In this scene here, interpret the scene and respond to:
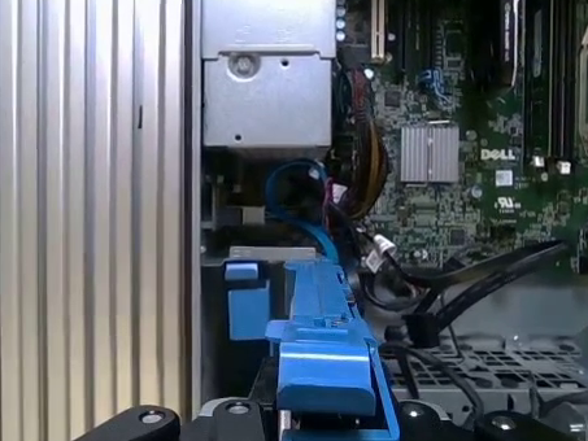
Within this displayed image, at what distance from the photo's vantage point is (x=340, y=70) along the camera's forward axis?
1.089 ft

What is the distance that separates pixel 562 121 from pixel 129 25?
0.348m

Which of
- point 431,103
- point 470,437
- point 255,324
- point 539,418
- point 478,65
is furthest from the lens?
point 431,103

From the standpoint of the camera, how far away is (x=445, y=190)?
1.308 feet

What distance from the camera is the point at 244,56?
0.818 ft

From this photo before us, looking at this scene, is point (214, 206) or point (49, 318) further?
point (49, 318)

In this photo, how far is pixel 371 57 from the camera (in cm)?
38.3

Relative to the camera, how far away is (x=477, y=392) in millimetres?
327

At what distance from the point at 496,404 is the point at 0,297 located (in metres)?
0.386

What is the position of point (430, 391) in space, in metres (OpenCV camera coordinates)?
(0.085, 0.107, 0.324)

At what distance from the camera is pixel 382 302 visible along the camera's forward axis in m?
0.396

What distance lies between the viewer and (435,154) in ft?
1.277

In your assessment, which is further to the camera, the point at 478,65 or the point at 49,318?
the point at 49,318

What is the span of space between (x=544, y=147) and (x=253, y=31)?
246 mm

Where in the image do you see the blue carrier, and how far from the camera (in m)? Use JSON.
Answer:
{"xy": [327, 388], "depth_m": 0.106}

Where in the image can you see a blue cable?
(271, 191)

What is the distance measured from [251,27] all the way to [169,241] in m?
0.222

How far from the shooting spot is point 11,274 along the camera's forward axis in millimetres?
416

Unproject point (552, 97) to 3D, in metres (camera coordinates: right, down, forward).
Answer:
(0.191, -0.091, 0.384)
